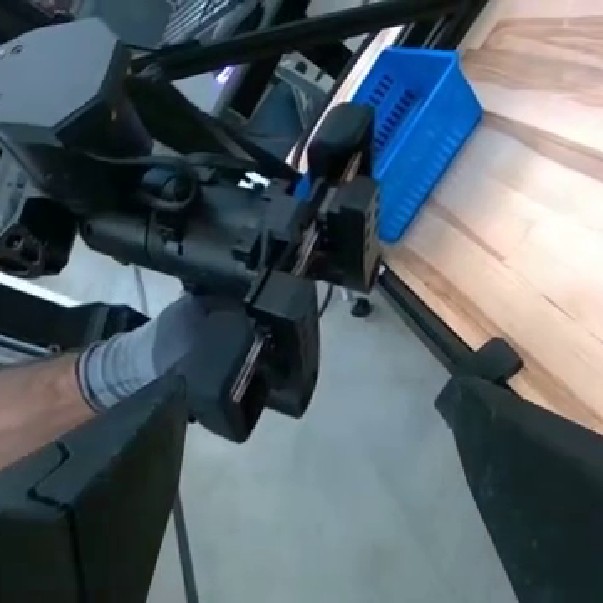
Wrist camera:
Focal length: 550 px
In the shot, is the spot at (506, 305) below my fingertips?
No
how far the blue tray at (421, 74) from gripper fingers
Roughly 41.8 cm
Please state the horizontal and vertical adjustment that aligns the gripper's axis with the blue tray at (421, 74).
Right 11.5 cm; up 7.5 cm
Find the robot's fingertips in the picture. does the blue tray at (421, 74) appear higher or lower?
Higher
